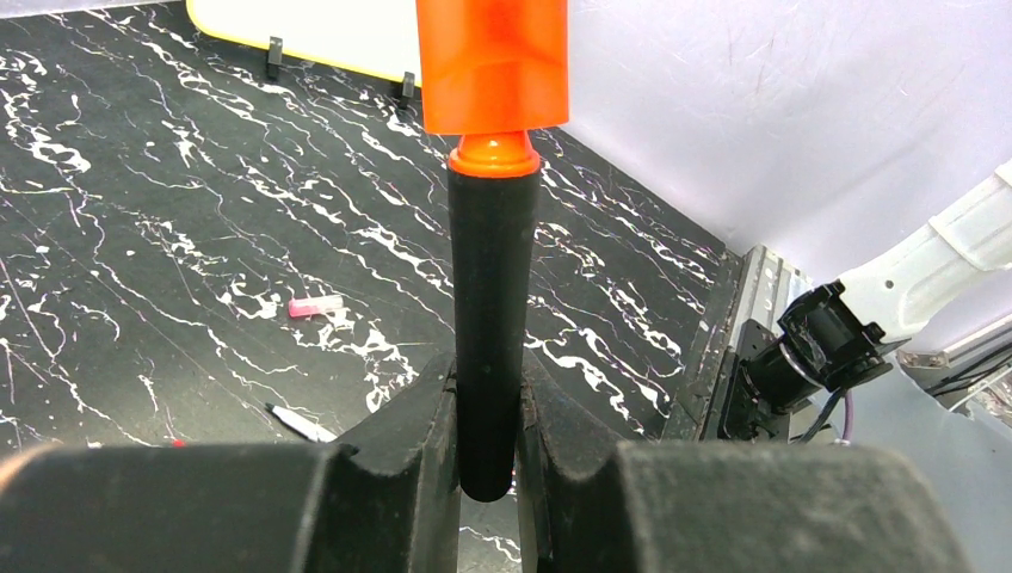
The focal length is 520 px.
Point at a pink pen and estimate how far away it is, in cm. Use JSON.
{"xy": [303, 307], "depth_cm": 38.7}
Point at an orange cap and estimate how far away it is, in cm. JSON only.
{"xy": [493, 41], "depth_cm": 7.8}
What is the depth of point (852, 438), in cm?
56.3
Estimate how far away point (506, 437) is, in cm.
11.2
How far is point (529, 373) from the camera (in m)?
0.12
